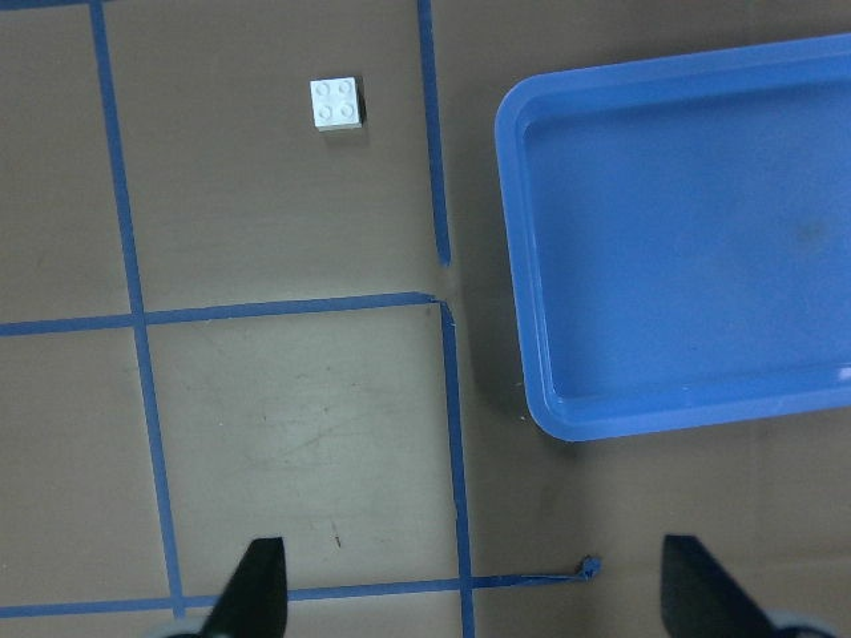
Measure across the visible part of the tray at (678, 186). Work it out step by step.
Actual span ≈ 26.5 cm
Edges: (669, 57), (713, 423)
Span in the image = √((713 − 669)² + (423 − 57)²) = 369 px
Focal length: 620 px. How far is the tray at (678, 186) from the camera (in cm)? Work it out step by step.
Depth = focal length × actual span ÷ span in the image = 620 × 26.5 ÷ 369 = 44.5 cm
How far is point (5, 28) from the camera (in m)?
0.45
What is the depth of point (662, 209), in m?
0.47
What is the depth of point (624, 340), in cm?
48.4
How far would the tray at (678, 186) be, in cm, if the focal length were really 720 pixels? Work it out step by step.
Depth = focal length × actual span ÷ span in the image = 720 × 26.5 ÷ 369 = 51.7 cm
